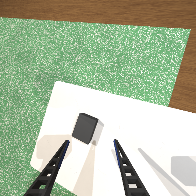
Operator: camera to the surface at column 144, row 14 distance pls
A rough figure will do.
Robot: Approx. 107 centimeters.
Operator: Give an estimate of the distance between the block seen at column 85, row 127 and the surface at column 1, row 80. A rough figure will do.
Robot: Approx. 39 centimeters.
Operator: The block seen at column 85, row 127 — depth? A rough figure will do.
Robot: Approx. 17 centimeters.
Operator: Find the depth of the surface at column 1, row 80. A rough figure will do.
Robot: Approx. 29 centimeters.
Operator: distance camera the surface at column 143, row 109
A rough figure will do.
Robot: Approx. 17 centimeters.
